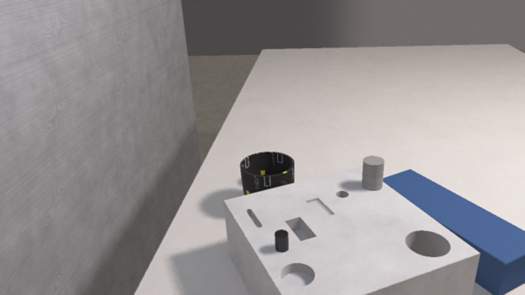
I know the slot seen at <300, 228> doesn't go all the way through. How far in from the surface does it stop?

1.7cm

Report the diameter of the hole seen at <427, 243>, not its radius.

4.1cm

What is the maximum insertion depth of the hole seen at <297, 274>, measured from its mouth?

1.1cm

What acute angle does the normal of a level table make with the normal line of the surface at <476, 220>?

0°

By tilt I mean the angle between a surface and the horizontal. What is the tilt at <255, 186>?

88°

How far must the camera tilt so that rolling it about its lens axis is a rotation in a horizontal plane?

65°

